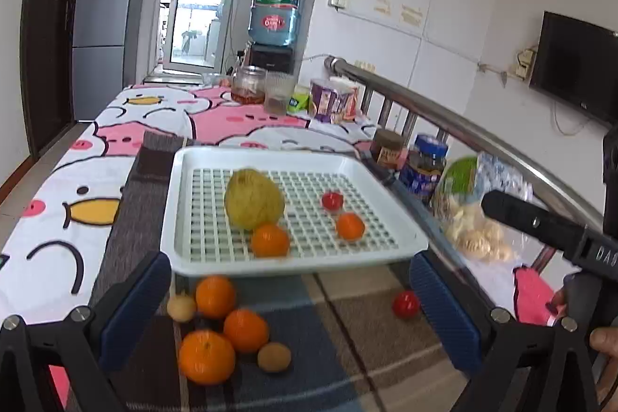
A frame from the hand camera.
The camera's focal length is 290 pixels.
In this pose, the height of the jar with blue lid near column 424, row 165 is 11 cm.
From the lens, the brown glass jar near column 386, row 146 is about 60 cm away.
